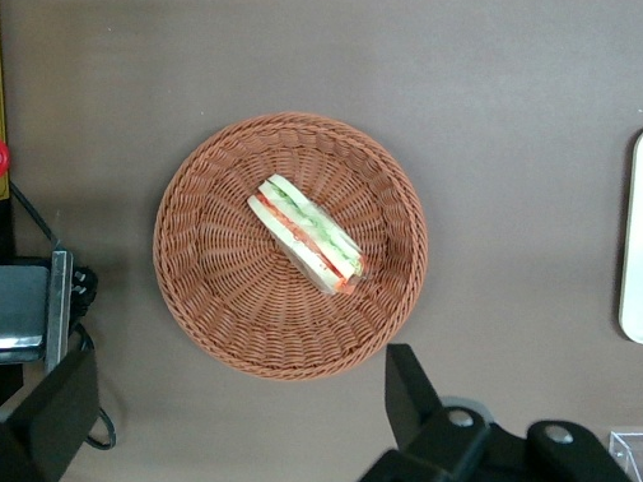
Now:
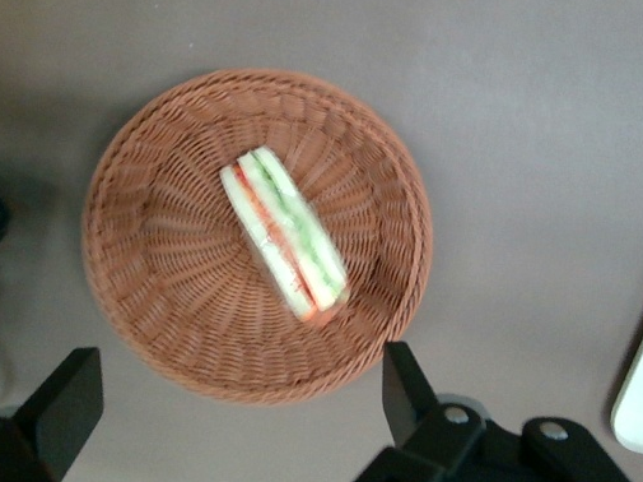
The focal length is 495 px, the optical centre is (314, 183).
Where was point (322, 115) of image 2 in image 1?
[313, 138]
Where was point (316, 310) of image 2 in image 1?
[343, 280]
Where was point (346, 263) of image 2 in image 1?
[363, 246]
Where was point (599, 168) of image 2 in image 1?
[543, 121]
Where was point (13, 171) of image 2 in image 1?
[92, 243]
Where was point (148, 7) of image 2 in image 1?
[163, 93]
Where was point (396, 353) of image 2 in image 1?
on the gripper
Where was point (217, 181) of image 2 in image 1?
[247, 209]
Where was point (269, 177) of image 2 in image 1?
[285, 195]
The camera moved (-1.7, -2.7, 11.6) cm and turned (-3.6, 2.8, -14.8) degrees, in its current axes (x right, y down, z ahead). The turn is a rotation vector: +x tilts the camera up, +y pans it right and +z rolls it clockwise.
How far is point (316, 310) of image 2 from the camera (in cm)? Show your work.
Match in image 1: (343, 280)
Lens distortion: small
Corrected for the turn = (343, 280) rotated by (3.6, -2.8, 14.8) degrees = (297, 249)
Parallax in y = 249 - 310 = -61 px
Pixels from centre = 249 - 183 = 66 px
Depth = (focal length * move down - pixels from centre * move ahead) / parallax = (495 * (-2.7) - 66 * 11.6) / (-61) = (-1336.5 - 765.6) / (-61) = -2102.1 / (-61) = 34.5 cm
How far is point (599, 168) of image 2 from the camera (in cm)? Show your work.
Match in image 1: (543, 121)
Lens distortion: small
Corrected for the turn = (543, 121) rotated by (3.6, -2.8, 14.8) degrees = (528, 148)
Parallax in x = 528 - 599 = -71 px
Pixels from centre = 528 - 314 = 214 px
Depth = (focal length * move right - pixels from centre * move ahead) / parallax = (495 * (-1.7) - 214 * 11.6) / (-71) = (-841.5 - 2482.4) / (-71) = -3323.9 / (-71) = 46.8 cm
